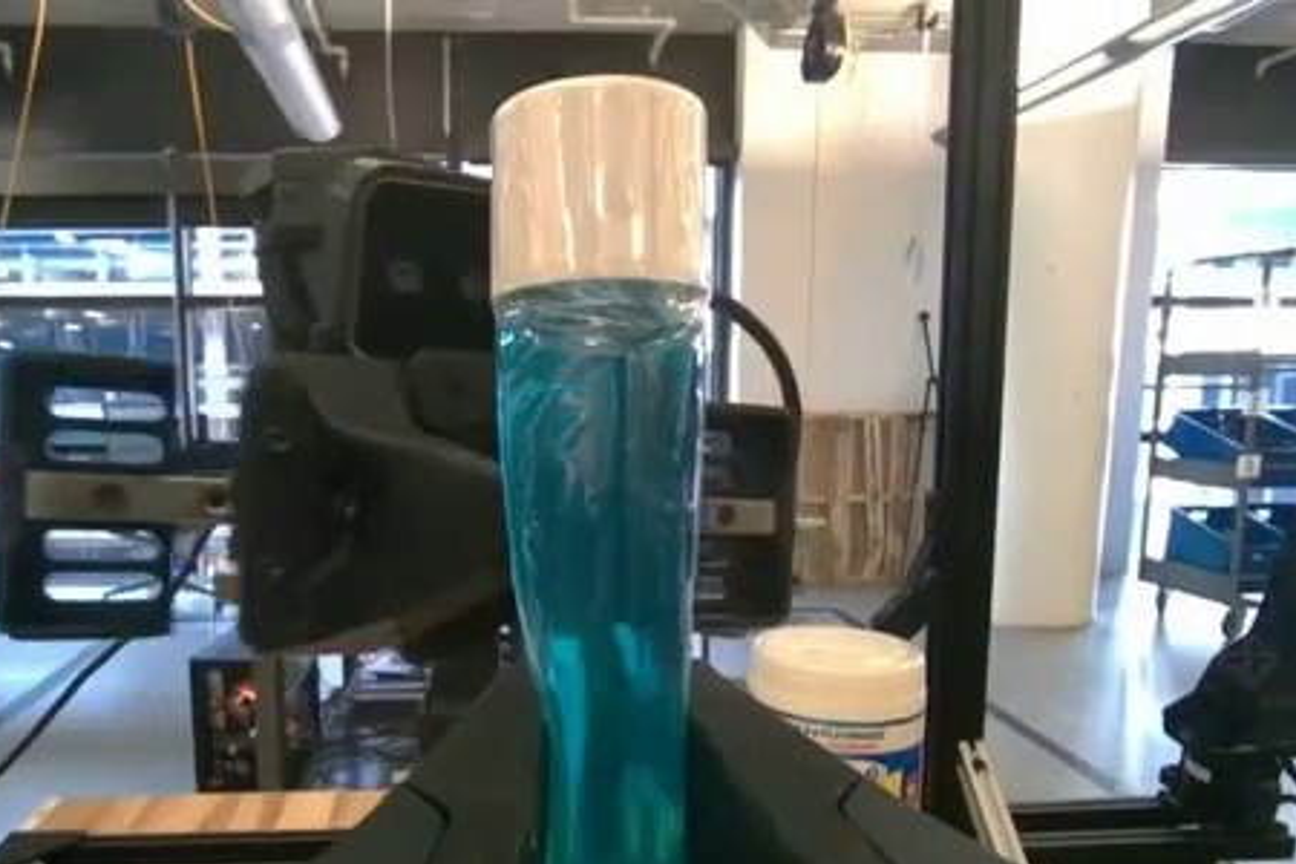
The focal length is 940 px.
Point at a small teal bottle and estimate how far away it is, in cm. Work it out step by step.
Position in the image: (603, 139)
Edges: (511, 550), (695, 550)
Size in pixels = 695 − 511 = 184 px
Physical size ≈ 1.8 cm
Depth = focal length × physical size ÷ size in pixels = 940 × 1.8 ÷ 184 = 9.2 cm
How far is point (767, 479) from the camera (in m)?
0.237
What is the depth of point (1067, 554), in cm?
433.2
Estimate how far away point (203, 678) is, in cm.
260.3
